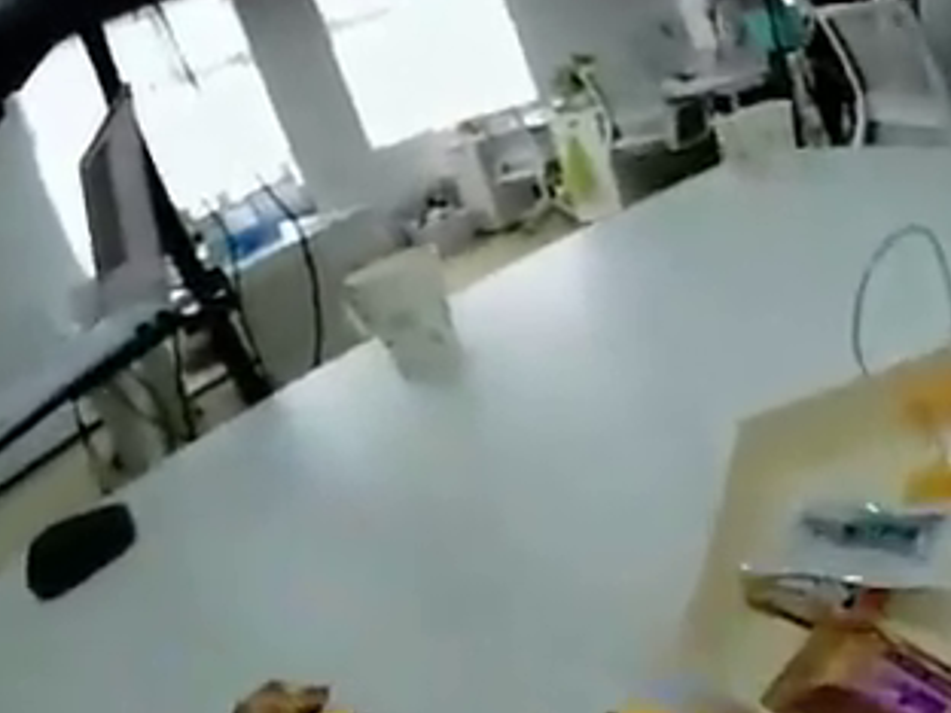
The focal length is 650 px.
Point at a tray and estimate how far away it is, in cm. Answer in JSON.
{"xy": [797, 446], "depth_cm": 23.1}
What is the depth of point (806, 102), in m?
3.379
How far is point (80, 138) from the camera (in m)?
3.345
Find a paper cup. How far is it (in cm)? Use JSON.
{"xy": [397, 300], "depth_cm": 47.2}
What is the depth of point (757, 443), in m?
0.230
